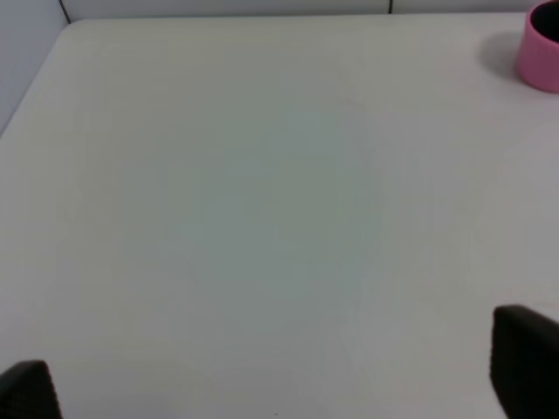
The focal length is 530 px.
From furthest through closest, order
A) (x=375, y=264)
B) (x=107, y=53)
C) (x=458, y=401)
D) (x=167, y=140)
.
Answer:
1. (x=107, y=53)
2. (x=167, y=140)
3. (x=375, y=264)
4. (x=458, y=401)

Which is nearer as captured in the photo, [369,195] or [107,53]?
[369,195]

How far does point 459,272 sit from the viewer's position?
0.401m

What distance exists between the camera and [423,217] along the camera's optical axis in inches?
17.12

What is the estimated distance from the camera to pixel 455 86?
0.541 m

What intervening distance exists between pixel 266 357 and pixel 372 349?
7.2cm

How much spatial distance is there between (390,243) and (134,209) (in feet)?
0.701

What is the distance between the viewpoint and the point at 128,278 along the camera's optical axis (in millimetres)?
406

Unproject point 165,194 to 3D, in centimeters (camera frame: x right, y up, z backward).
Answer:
(-9.8, 1.0, -45.9)

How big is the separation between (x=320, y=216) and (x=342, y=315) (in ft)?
0.299

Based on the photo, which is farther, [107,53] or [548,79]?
[107,53]

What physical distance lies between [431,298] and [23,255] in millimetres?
315

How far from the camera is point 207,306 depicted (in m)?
0.387

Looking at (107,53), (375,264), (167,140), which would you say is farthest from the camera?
(107,53)

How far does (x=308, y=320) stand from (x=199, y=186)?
159mm

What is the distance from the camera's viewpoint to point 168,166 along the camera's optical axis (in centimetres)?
48.0

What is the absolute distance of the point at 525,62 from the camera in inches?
20.74

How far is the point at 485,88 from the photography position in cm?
53.9

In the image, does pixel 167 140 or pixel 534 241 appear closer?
pixel 534 241

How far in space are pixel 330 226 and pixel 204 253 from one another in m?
0.103

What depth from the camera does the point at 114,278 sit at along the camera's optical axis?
1.330 feet

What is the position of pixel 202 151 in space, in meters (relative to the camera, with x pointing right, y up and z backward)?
(-0.071, 0.050, -0.491)

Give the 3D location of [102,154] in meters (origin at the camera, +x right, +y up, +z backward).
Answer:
(-0.163, 0.048, -0.494)
